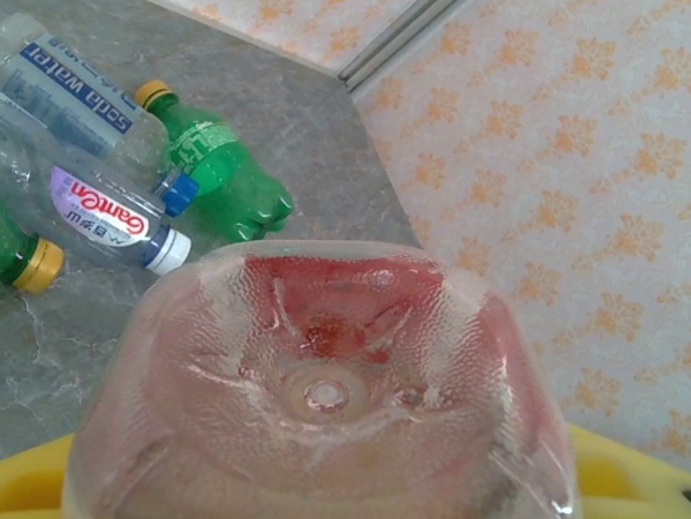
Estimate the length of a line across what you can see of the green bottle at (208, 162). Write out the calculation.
True span: about 16.3 cm
Edge pixels: (140, 88), (271, 231)
Span in the image = sqrt((271 - 140)^2 + (231 - 88)^2) = 194 px
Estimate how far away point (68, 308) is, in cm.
32.0
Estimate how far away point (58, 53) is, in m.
0.338
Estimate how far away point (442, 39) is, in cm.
76.0
